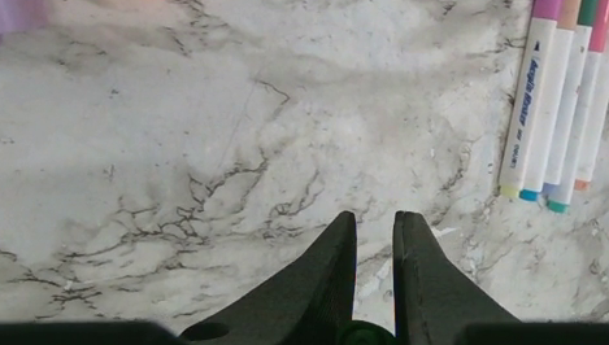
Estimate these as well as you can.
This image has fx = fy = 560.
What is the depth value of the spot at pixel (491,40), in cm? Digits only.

25.6

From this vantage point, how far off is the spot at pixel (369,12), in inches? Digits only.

8.9

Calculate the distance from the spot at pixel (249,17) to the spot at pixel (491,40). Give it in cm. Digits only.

11.8

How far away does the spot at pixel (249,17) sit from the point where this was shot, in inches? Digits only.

8.2

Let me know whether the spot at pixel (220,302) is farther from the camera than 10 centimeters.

yes

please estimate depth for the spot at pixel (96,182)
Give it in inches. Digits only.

8.2

